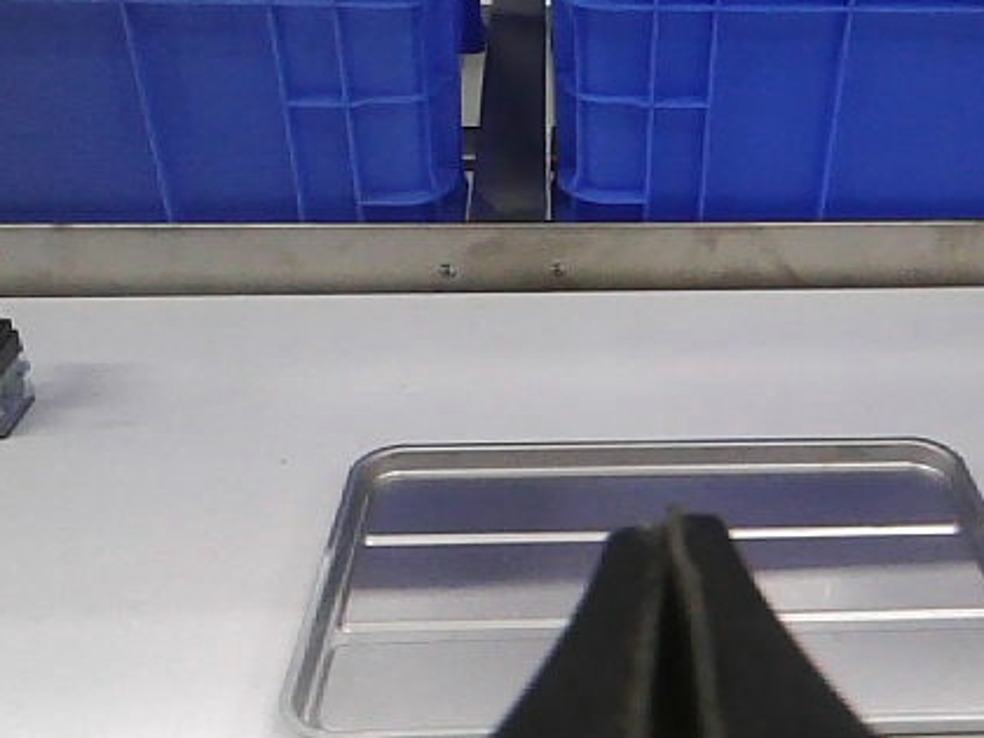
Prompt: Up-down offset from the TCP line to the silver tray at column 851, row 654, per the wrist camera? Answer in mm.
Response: down: 165 millimeters

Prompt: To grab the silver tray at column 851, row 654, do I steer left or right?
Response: right

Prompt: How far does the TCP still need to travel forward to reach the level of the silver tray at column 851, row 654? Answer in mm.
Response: about 207 millimeters

